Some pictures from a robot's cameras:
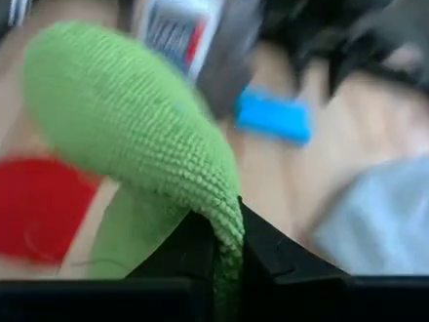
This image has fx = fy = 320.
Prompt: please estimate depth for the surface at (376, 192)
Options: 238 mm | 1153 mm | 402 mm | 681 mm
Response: 402 mm

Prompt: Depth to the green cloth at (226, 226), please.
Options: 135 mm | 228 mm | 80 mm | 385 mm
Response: 80 mm

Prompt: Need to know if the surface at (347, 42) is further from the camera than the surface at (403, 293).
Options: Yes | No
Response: Yes

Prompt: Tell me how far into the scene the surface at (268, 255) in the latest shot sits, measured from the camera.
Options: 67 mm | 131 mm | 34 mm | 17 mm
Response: 67 mm

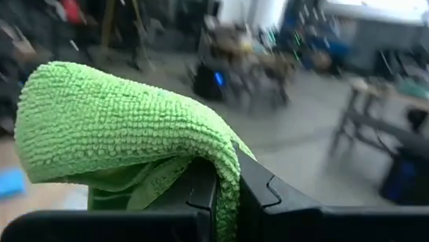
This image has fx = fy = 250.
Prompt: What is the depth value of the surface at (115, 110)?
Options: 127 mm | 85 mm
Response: 85 mm

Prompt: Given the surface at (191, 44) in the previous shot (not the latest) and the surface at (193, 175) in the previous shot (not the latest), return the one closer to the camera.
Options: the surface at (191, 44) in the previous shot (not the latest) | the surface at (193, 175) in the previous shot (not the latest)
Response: the surface at (193, 175) in the previous shot (not the latest)

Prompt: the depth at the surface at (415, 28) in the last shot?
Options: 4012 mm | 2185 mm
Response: 4012 mm

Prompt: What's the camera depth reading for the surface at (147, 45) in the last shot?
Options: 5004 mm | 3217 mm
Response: 5004 mm

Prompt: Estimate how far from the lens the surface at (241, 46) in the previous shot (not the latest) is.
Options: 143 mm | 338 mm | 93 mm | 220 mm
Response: 338 mm

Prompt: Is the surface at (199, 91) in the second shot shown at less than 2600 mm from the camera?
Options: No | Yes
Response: No

